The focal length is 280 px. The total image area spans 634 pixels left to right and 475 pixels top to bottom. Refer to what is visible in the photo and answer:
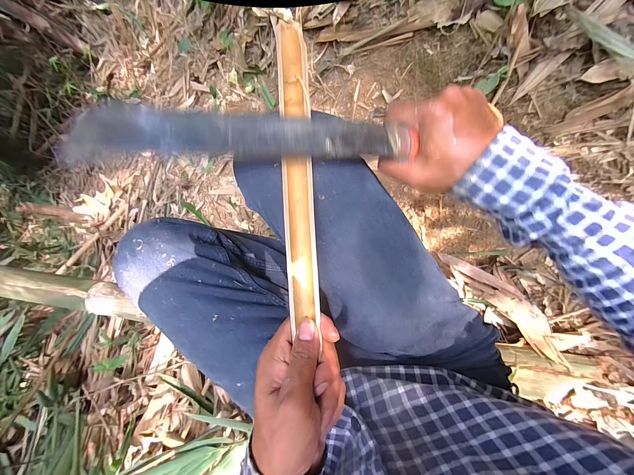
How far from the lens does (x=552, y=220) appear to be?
226mm

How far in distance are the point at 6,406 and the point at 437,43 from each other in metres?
2.285

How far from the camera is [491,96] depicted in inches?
21.62

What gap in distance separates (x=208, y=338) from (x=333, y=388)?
203 millimetres

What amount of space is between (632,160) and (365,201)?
18.24 inches

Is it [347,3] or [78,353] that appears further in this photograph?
[78,353]

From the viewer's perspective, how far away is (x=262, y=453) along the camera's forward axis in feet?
0.626

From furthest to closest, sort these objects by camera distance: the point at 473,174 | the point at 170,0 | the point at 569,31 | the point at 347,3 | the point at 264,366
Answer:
the point at 170,0, the point at 347,3, the point at 569,31, the point at 473,174, the point at 264,366

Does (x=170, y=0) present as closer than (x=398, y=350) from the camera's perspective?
No

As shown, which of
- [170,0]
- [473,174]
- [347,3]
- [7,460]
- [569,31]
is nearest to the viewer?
[473,174]

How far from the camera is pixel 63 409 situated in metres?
0.965

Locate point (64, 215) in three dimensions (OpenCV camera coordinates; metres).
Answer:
(-1.485, -0.131, 1.620)

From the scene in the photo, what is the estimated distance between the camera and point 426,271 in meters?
0.308

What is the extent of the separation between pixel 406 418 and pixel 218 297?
0.252 metres

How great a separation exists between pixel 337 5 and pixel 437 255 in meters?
0.735

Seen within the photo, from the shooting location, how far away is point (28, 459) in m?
1.171

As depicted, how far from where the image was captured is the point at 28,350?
155.1cm

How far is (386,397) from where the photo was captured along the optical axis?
279 millimetres

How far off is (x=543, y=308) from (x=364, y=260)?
18.66 inches

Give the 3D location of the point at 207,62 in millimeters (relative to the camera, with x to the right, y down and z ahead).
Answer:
(-610, -970, 1532)

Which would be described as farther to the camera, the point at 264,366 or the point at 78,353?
the point at 78,353

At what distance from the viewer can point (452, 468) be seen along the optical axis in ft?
0.687

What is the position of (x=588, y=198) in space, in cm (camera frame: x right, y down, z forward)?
(22.6, -3.2, 23.0)
